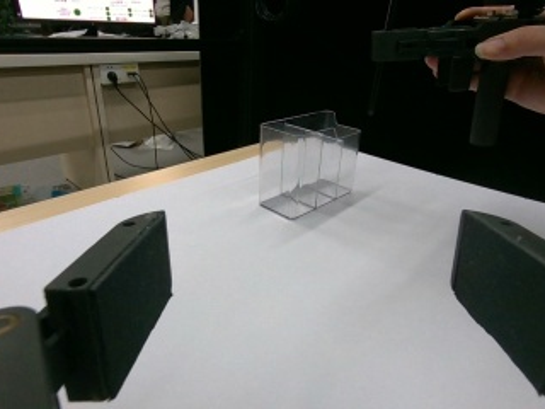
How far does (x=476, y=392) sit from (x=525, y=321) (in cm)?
20.0

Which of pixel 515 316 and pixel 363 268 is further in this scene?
pixel 363 268

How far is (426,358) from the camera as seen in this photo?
254 mm

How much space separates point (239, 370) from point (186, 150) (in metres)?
1.58

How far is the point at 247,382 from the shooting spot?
0.23m

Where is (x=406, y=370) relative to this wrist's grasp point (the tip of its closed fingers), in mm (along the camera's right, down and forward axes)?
(77, 105, 133)

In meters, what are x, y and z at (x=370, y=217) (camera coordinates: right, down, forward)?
(0.118, 0.015, 0.442)

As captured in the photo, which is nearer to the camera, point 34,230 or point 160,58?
point 34,230

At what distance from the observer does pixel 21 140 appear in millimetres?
1385

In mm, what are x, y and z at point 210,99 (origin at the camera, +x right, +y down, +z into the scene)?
(-245, -415, 1466)

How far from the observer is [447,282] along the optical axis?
1.095 feet

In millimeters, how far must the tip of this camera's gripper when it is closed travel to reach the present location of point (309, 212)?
336

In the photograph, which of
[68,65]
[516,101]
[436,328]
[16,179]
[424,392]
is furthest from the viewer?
[16,179]

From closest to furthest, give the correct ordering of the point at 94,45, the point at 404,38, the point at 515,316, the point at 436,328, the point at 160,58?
the point at 515,316 → the point at 436,328 → the point at 404,38 → the point at 94,45 → the point at 160,58

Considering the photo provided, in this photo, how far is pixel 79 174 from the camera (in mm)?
1842

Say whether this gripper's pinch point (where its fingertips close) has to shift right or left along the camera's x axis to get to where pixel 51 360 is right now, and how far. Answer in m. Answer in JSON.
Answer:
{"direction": "left", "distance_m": 0.050}

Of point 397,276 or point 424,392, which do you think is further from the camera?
point 397,276

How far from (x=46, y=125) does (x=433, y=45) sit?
151.1 centimetres

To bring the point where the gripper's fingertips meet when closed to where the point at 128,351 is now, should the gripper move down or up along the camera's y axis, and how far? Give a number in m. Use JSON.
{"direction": "down", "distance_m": 0.023}

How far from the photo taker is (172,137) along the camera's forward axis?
1.71m

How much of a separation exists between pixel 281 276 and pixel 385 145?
34.73 inches

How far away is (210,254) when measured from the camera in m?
0.36

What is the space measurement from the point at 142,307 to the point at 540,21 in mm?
357

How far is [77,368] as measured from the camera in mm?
67

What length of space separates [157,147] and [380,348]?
160.9 centimetres

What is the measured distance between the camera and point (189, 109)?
1735 mm

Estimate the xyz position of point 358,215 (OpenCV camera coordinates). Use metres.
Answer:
(0.104, 0.013, 0.444)
